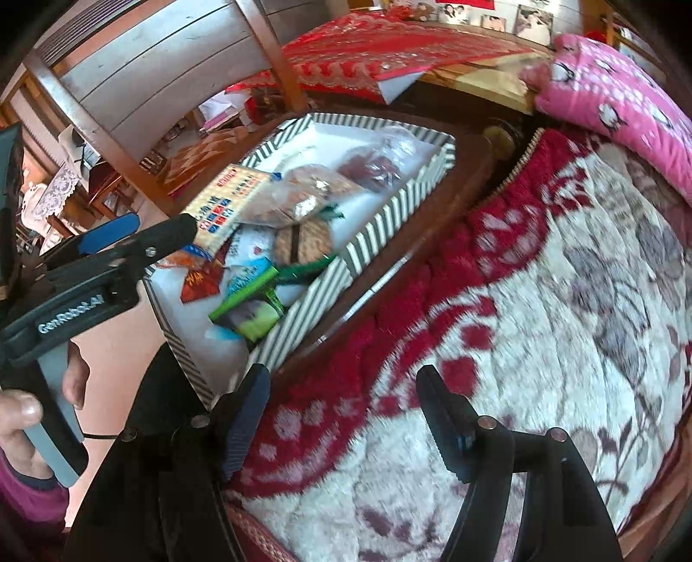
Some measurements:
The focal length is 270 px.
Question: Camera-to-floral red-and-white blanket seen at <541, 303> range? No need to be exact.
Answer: 17cm

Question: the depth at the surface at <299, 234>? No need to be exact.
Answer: 21cm

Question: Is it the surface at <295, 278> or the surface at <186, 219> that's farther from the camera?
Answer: the surface at <295, 278>

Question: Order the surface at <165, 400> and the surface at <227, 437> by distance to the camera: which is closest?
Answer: the surface at <227, 437>

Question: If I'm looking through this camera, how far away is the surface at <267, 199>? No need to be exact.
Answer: 22cm

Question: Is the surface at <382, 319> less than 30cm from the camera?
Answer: yes

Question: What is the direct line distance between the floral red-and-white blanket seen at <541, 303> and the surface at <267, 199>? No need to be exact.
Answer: 25cm

